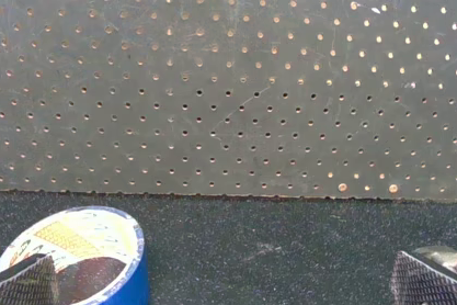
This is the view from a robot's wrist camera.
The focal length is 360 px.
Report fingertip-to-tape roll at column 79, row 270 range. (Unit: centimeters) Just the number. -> 21.9
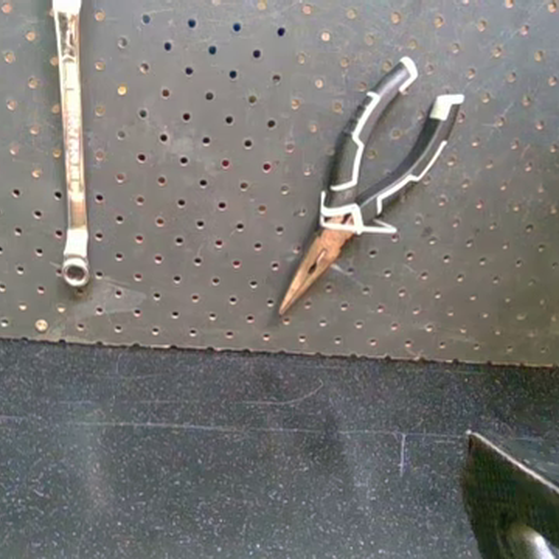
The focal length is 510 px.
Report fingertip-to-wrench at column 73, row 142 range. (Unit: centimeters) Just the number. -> 24.7
